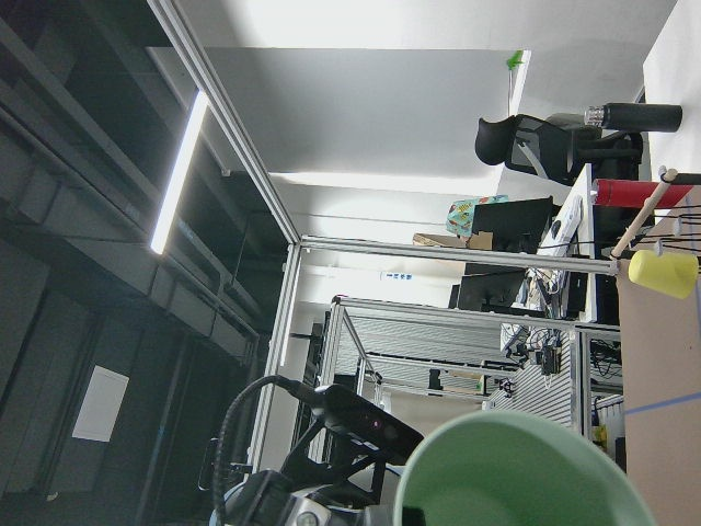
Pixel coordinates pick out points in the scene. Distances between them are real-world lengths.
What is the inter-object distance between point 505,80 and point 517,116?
837 mm

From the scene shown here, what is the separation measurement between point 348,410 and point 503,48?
3328 millimetres

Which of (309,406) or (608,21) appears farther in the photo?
(608,21)

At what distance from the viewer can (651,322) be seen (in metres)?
1.16

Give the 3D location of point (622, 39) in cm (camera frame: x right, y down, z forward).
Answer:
(162.4, -132.2, 300.6)

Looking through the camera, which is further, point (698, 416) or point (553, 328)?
point (553, 328)

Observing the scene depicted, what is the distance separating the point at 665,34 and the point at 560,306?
1118 millimetres

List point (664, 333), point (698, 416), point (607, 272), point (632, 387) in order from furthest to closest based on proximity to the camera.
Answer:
point (607, 272), point (632, 387), point (664, 333), point (698, 416)

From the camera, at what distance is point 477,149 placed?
3155 mm

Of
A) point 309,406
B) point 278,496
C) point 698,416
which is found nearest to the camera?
point 278,496

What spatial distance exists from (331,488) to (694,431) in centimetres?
88.7

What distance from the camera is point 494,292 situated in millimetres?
2756

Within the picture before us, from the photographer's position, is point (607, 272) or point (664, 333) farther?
point (607, 272)

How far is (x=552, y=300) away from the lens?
7.514ft

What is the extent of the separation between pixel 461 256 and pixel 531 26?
7.265 feet

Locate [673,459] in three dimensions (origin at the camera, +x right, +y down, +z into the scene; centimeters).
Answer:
(64.2, 39.6, 100.2)

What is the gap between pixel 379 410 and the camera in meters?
0.35

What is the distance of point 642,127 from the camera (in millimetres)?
1353

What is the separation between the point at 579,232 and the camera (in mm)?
2158

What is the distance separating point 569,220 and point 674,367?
133.0 centimetres

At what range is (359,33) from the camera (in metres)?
3.20

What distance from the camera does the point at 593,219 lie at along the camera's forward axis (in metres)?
2.11

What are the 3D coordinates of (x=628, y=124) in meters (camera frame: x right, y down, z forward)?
(0.743, -0.367, 1.351)
